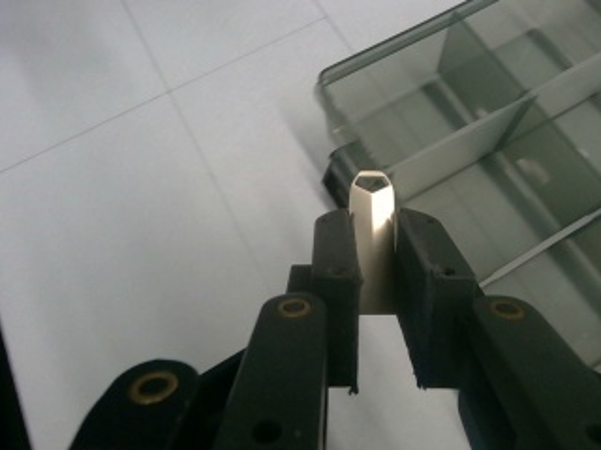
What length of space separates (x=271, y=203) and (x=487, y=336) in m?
0.13

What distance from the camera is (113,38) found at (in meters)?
0.23

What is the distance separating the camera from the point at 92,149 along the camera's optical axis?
0.684ft

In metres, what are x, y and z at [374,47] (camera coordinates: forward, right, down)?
(0.157, 0.029, -0.070)

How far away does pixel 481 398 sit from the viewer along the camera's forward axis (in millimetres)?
64

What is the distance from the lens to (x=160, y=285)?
0.18m

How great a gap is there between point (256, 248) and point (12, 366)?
0.11 m

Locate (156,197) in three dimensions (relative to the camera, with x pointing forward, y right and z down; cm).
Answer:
(19.5, -6.6, -1.3)

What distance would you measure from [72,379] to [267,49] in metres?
0.18

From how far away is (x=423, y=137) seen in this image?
0.19 metres

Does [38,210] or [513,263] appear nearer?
[513,263]

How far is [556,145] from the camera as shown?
0.14m

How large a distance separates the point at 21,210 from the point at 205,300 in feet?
0.33

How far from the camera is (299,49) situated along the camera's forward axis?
21.2 cm

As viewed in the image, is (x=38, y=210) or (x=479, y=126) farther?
(x=38, y=210)

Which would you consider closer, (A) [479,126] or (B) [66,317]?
(A) [479,126]

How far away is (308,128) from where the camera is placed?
196 millimetres

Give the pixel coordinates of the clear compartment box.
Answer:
(543, 141)
